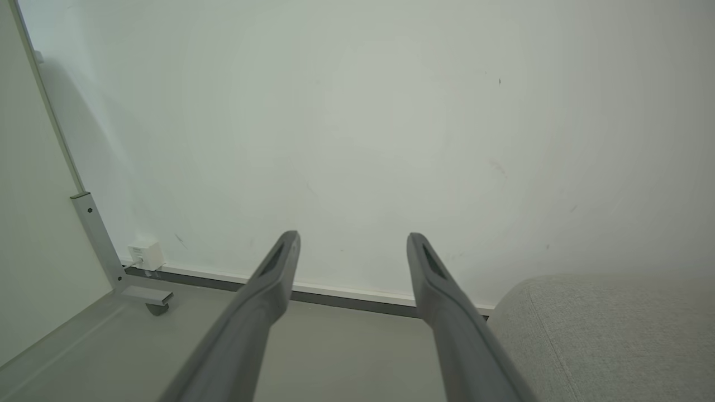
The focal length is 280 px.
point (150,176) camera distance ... 78.8 centimetres
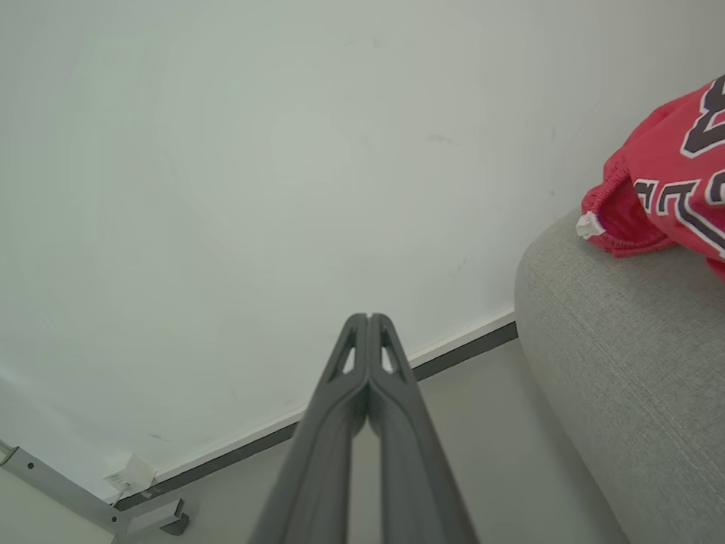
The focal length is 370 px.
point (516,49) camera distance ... 53.2 centimetres
